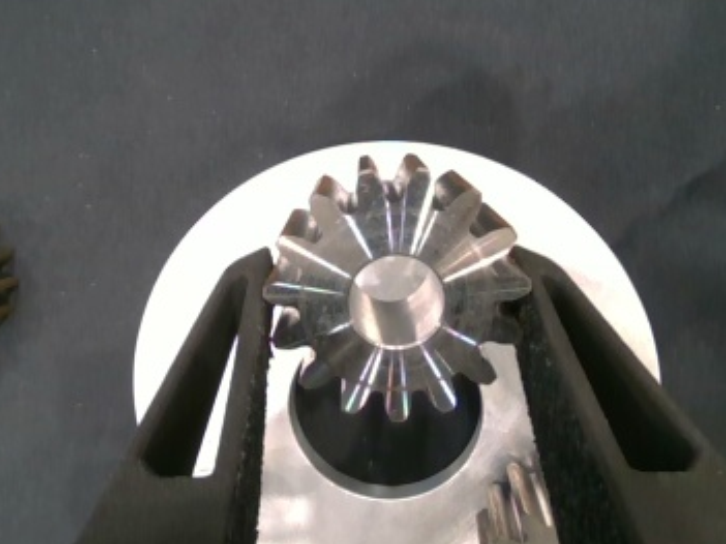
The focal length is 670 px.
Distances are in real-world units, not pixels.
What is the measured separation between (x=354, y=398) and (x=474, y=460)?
76mm

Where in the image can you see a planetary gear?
[394, 315]

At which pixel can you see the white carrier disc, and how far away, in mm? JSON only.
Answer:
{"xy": [172, 309], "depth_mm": 175}

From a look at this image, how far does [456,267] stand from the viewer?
0.107 m

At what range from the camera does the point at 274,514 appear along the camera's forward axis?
0.604ft

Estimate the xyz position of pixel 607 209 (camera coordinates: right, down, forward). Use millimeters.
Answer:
(60, -15, 169)

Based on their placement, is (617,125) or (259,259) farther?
(617,125)

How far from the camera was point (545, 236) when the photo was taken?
0.536 ft

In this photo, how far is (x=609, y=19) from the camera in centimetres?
16.2

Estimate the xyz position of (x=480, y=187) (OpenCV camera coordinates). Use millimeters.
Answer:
(28, -20, 163)

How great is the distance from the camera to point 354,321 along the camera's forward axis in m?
0.108

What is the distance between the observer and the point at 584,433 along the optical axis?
8.5cm

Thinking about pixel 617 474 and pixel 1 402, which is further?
pixel 1 402

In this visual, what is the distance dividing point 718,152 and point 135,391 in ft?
0.524

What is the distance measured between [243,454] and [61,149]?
5.18 inches

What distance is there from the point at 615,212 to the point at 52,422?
167 millimetres

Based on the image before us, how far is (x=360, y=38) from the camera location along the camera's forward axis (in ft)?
0.549

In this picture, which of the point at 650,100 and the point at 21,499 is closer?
the point at 650,100

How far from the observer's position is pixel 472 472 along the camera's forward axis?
0.176 meters
